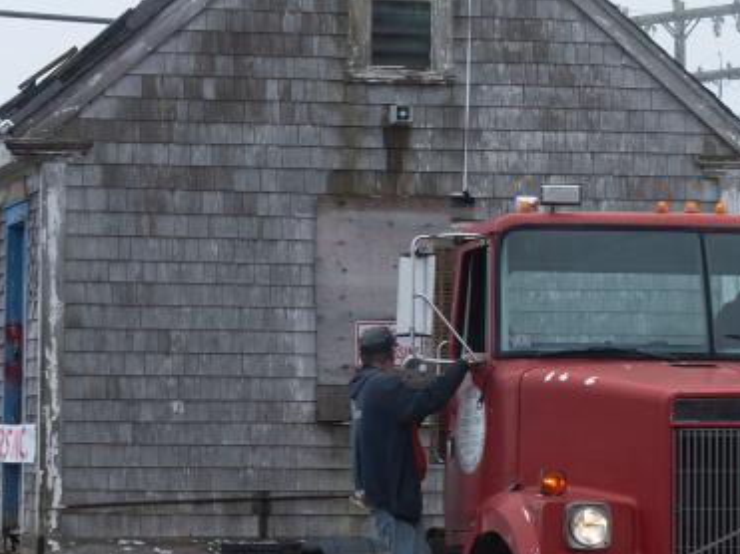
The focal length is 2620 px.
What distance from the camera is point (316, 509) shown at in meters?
17.4

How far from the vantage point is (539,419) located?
1200 centimetres

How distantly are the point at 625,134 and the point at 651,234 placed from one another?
6.36m

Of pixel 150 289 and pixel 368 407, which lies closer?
pixel 368 407

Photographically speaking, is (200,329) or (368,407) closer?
(368,407)

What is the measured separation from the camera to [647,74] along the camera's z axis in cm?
1873

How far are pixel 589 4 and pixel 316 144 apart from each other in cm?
233

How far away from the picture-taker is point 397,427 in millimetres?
13218

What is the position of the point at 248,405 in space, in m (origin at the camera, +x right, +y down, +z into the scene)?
(-0.82, 0.86, 17.63)

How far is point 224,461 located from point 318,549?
11.2 ft

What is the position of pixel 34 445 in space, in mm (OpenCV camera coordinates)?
(-2240, 1128, 17608)

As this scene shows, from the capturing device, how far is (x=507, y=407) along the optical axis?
12.3m

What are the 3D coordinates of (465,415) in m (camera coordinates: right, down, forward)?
(0.47, 0.69, 12.95)

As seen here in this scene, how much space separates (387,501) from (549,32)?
6482 mm

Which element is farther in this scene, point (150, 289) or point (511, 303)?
point (150, 289)

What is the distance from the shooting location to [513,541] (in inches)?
453

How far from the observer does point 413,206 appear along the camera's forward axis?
59.5ft

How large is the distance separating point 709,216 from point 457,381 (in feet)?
4.77

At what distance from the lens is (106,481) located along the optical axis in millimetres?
17322

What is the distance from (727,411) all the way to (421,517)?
227 cm

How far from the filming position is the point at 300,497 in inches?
688
